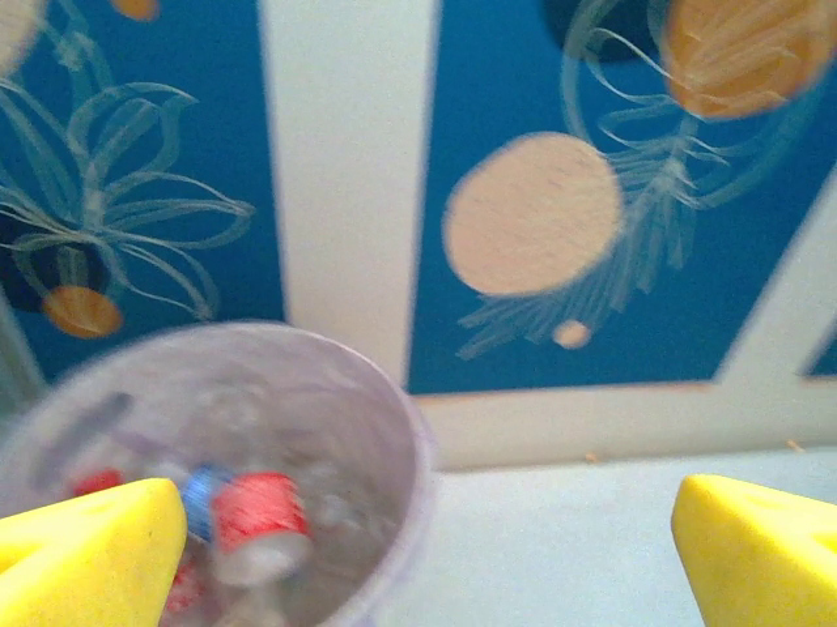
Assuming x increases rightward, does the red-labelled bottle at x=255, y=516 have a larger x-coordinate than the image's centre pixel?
no
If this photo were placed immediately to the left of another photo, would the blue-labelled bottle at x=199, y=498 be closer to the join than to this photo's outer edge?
no
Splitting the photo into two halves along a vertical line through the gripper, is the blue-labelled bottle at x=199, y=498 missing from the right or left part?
right
